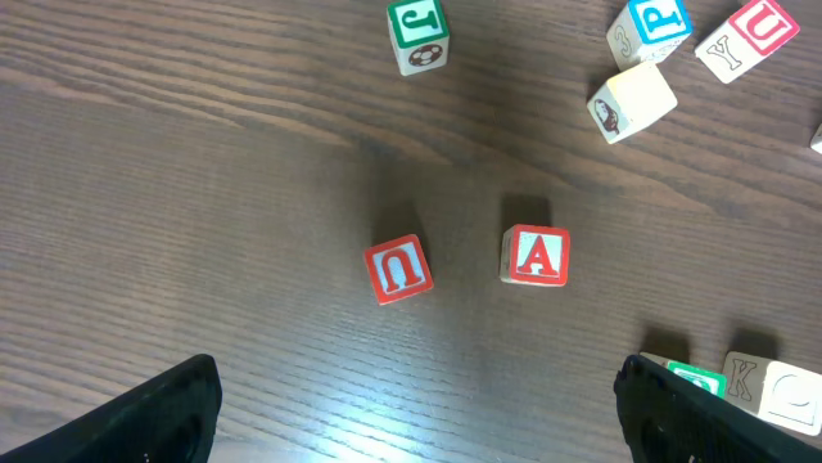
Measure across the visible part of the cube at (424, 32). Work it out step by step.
Physical size ≈ 3.2 cm
Endpoints: (392, 41), (447, 27)
Apparent size = √((447 - 392)² + (41 - 27)²) = 57 px
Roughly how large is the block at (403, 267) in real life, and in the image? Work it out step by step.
Physical size ≈ 3.1 cm
Endpoints: (370, 278), (426, 260)
Apparent size = √((426 - 370)² + (278 - 260)²) = 59 px
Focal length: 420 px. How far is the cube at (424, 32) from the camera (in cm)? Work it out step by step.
Depth = focal length · physical size / apparent size = 420 · 3.2 / 57 = 23.6 cm
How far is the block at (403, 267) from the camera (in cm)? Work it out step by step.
Depth = focal length · physical size / apparent size = 420 · 3.1 / 59 = 22.1 cm
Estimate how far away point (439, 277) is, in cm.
24.7
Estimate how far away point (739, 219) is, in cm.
24.8
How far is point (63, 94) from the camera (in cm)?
26.7
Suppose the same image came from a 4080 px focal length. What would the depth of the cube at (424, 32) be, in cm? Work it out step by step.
Depth = focal length · physical size / apparent size = 4080 · 3.2 / 57 = 229.1 cm
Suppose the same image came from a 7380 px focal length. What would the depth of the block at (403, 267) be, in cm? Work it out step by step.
Depth = focal length · physical size / apparent size = 7380 · 3.1 / 59 = 387.8 cm
